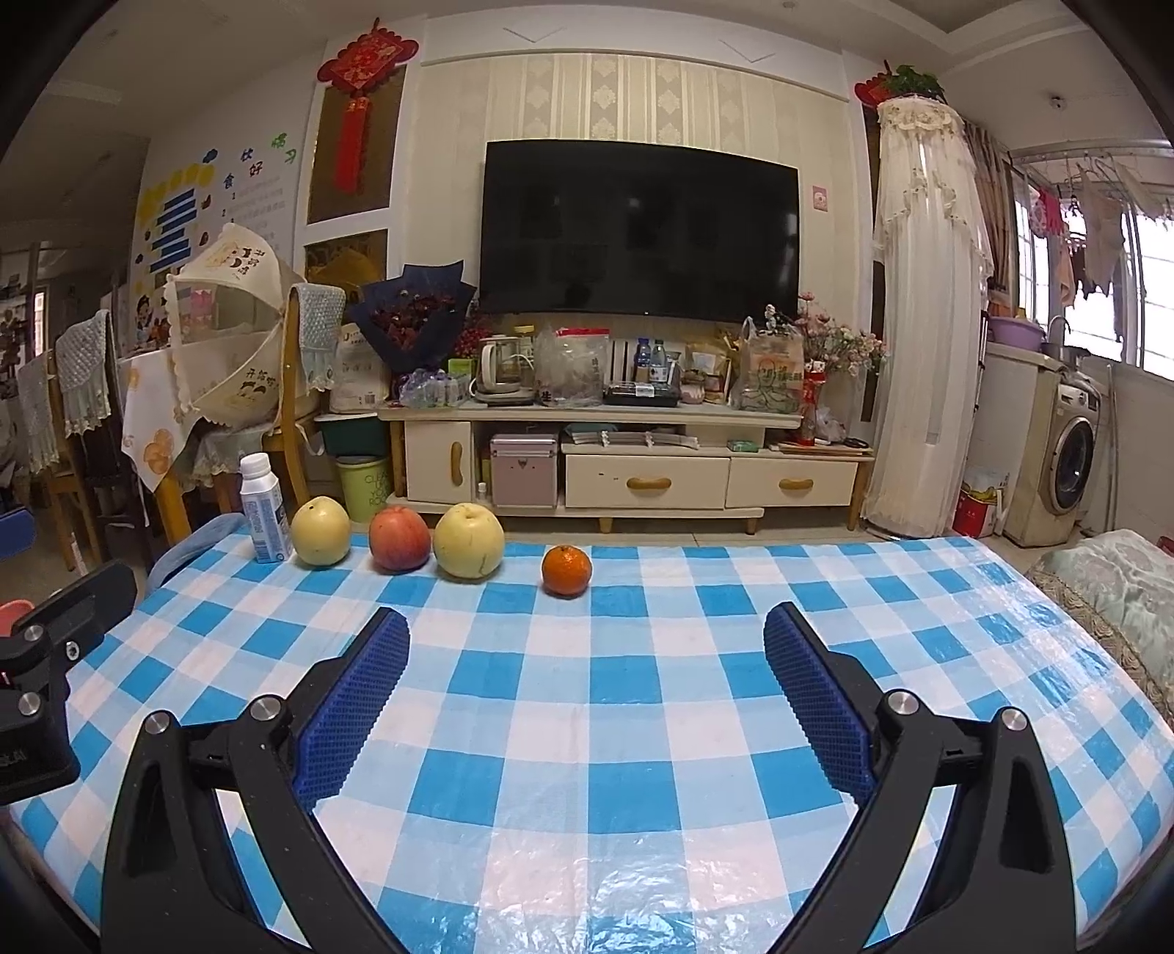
Operator: If the yellow pear started tipping sideways toward the small orange at x=566, y=569, which side of the yellow pear, right or left as the camera sees it, would need a brace?
Robot: right
Operator: From the camera, which is not to the right of the other, the yellow pear or the small orange at x=566, y=569?
Robot: the yellow pear
